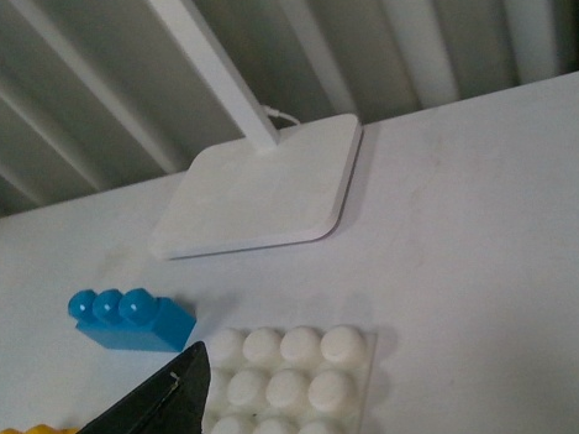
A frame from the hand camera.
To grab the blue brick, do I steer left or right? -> left
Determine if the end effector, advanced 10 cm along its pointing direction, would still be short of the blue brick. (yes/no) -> yes
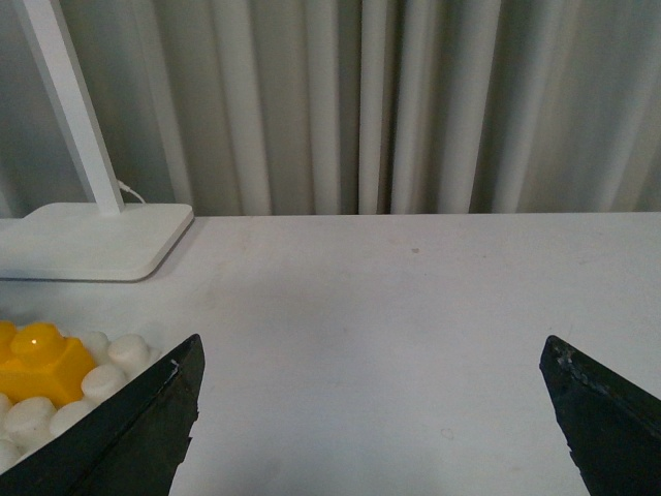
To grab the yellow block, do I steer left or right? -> left
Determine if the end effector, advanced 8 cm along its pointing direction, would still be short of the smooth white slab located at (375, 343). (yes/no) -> yes
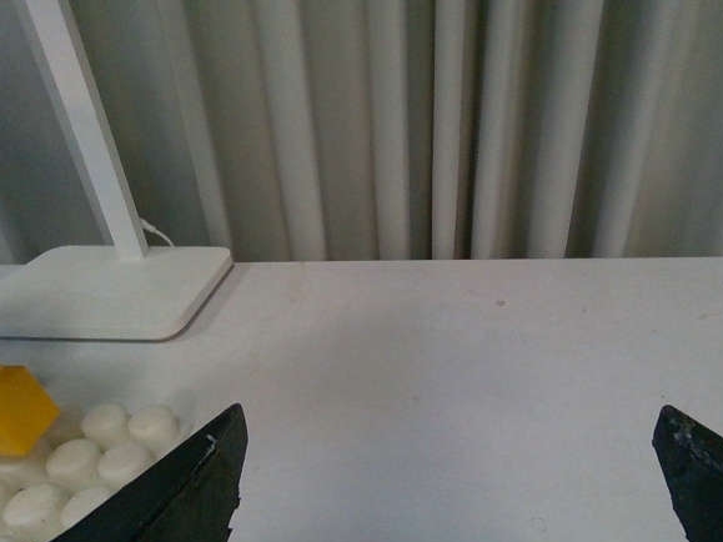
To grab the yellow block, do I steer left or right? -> left
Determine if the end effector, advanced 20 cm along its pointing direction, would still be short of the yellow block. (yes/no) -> no
